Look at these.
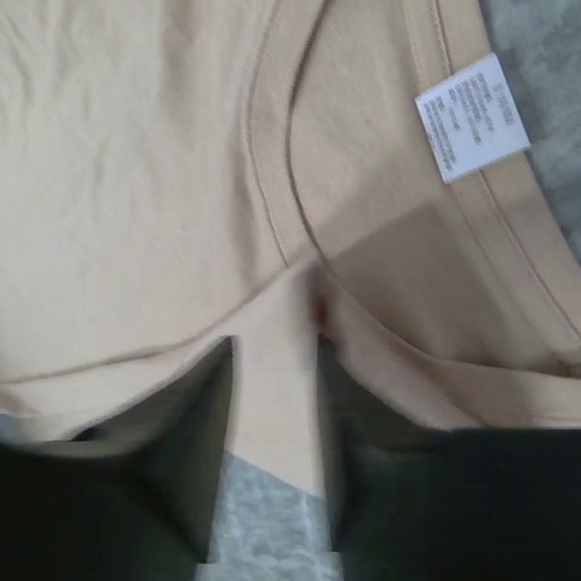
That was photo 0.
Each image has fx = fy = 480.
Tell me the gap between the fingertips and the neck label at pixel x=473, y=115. 0.10 m.
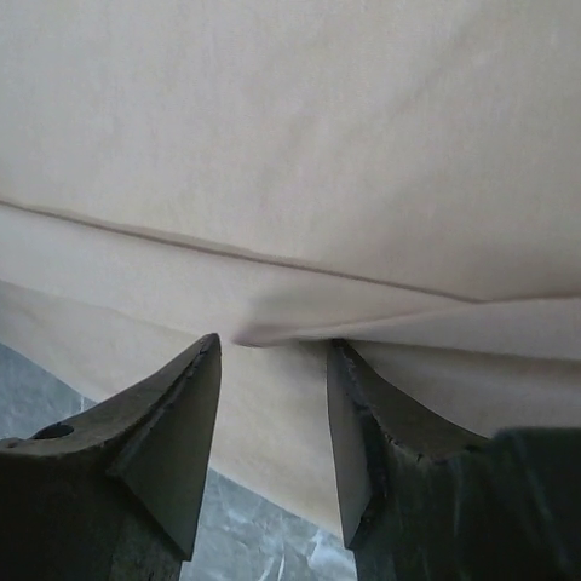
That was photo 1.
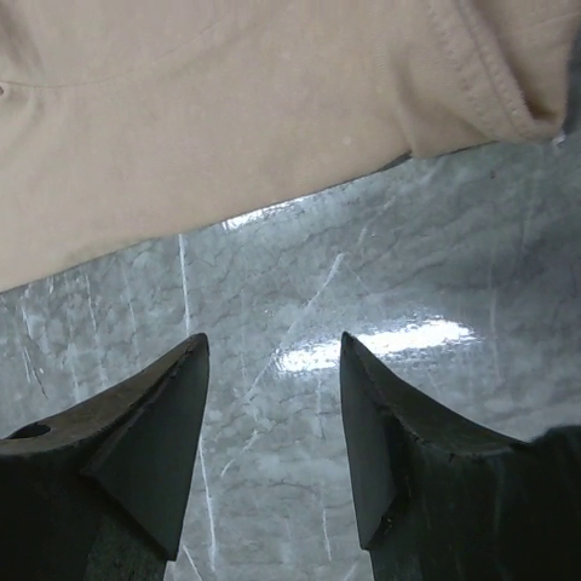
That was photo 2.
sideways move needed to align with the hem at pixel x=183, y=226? Left by 0.05 m.
